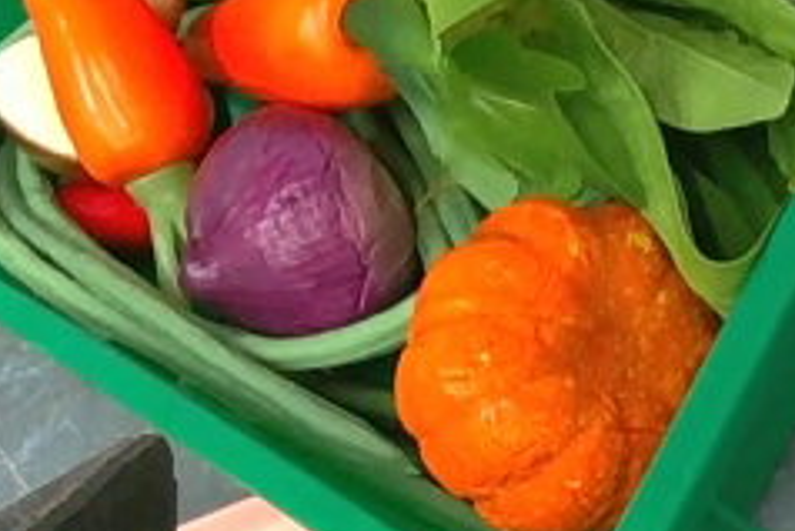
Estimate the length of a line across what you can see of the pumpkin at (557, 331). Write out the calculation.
Physical size ≈ 7.5 cm
Endpoints: (473, 501), (621, 205)
Size in pixels = √((621 - 473)² + (501 - 205)²) = 331 px
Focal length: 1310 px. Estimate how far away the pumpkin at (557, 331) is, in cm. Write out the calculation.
Depth = focal length × physical size / size in pixels = 1310 × 7.5 / 331 = 29.7 cm
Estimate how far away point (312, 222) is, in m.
0.349
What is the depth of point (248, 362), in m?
0.357
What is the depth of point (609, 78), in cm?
30.4
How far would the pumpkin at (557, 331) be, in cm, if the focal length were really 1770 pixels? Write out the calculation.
Depth = focal length × physical size / size in pixels = 1770 × 7.5 / 331 = 40.1 cm
